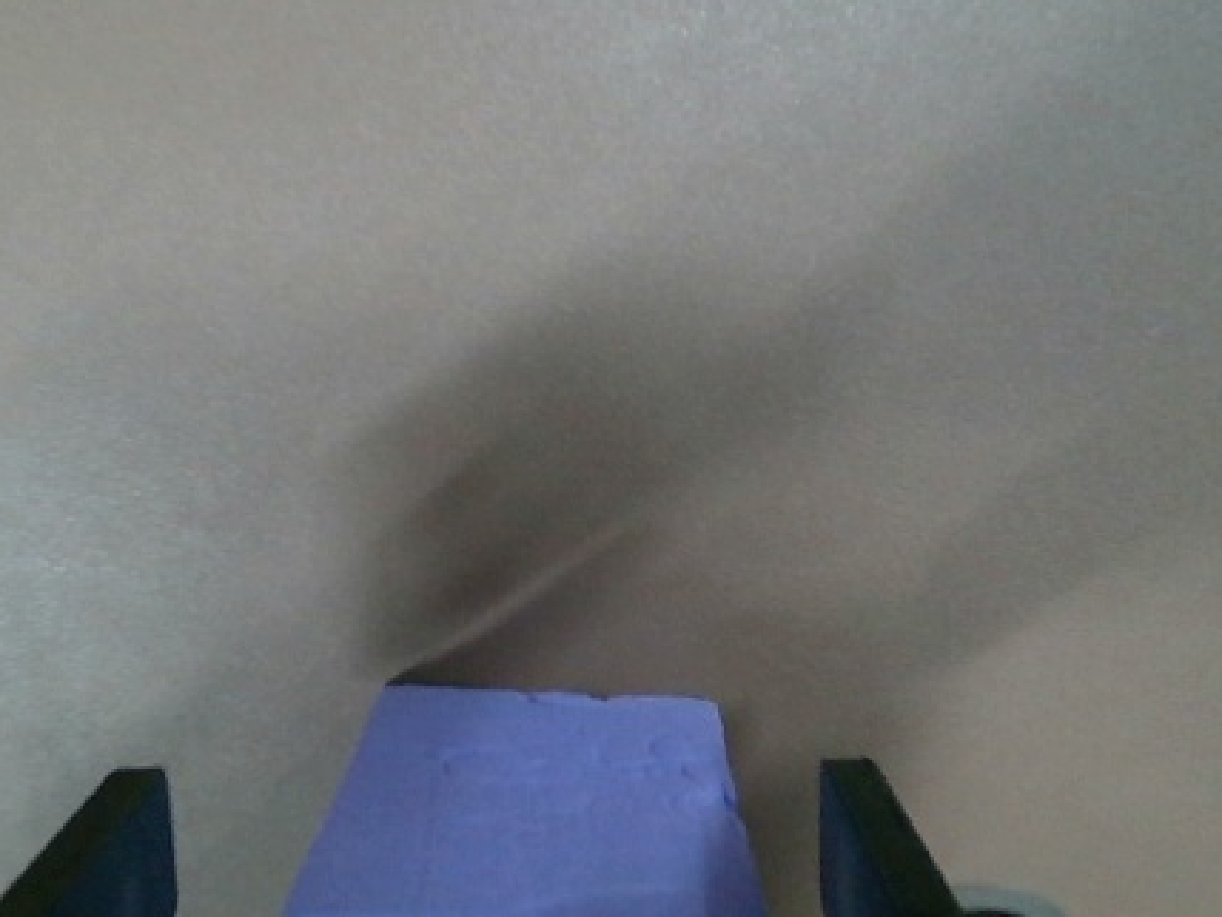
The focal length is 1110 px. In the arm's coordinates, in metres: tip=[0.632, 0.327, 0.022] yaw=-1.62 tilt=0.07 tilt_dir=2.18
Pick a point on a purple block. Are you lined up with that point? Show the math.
Purple block: pixel (528, 878)
Spot straight below the gripper: (497, 778)
Offset right in the picture ≈ 0.006 m
Offset up in the picture ≈ -0.002 m
Picture right, in the arm's axes = (cos(yaw), sin(yaw)) = (cos(-1.62), sin(-1.62)) = (-0.049, -0.999)
Picture up, in the arm's axes = (-sin(yaw), cos(yaw)) = (0.999, -0.049)
Move = offset right * picture right + offset up * picture up = 0.006 * (-0.049, -0.999) + (-0.002) * (0.999, -0.049) = (-0.002, -0.006) m
Goal = tip + move = (0.632, 0.327) + (-0.002, -0.006) = (0.630, 0.321) m
Distance to move = sqrt((-0.002)^2 + (-0.006)^2) = 0.006 m
Lined up (within 0.02 m)? 0.006 < 0.02, so yes
